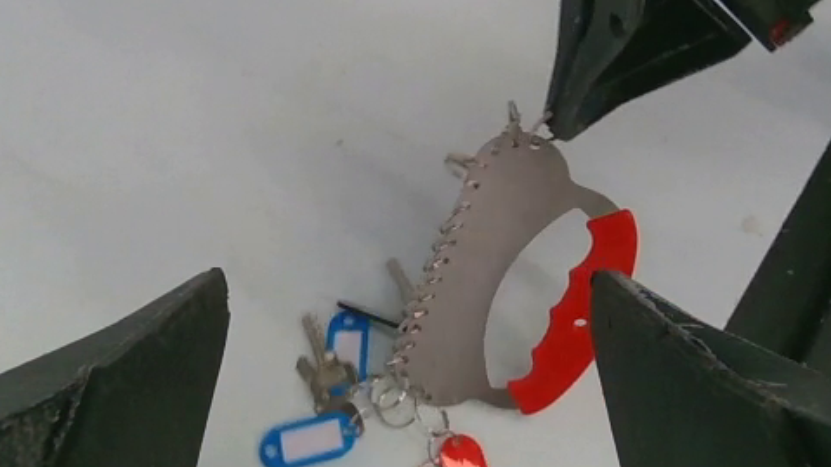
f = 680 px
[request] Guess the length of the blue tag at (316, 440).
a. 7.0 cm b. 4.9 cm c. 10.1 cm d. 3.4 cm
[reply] b. 4.9 cm
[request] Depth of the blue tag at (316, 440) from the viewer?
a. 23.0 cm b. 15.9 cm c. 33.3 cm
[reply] c. 33.3 cm
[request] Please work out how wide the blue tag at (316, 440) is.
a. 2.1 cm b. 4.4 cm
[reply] a. 2.1 cm
